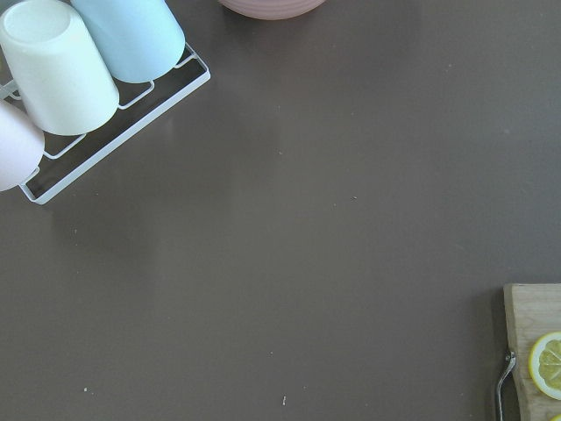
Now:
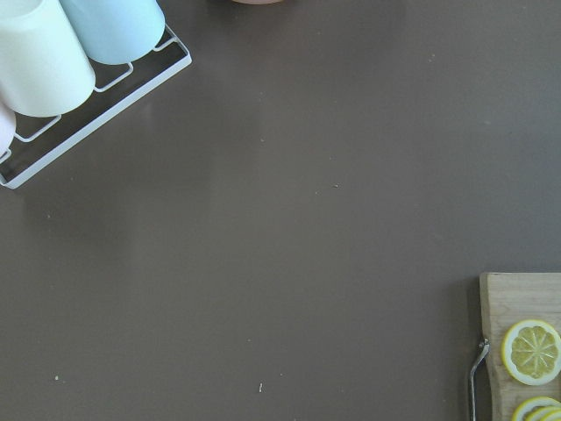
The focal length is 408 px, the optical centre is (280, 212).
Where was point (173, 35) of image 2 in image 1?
[193, 52]
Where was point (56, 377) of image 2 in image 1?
[85, 389]
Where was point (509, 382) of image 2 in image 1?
[538, 397]
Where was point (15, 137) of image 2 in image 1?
[44, 155]
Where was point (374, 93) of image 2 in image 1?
[392, 104]
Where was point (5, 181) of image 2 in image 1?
[34, 197]
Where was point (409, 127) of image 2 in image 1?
[428, 137]
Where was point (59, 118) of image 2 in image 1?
[84, 136]
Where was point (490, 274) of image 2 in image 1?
[514, 286]
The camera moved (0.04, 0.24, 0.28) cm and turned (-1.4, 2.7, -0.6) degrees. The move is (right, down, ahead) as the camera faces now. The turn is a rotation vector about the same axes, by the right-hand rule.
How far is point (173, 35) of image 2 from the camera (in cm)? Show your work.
Match in image 1: (193, 52)
Lens distortion: small
With the camera's turn undone = (193, 52) rotated by (1.4, -2.7, 0.6) degrees = (173, 37)
Shift in y = 37 − 35 = 2 px, too small to triangulate
Depth by eye ≈ 43.0 cm
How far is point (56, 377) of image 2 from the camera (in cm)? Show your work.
Match in image 1: (85, 389)
Lens distortion: small
With the camera's turn undone = (85, 389) rotated by (1.4, -2.7, 0.6) degrees = (61, 379)
Shift in x = 61 − 56 = 5 px, too small to triangulate
Depth by eye ≈ 37.4 cm
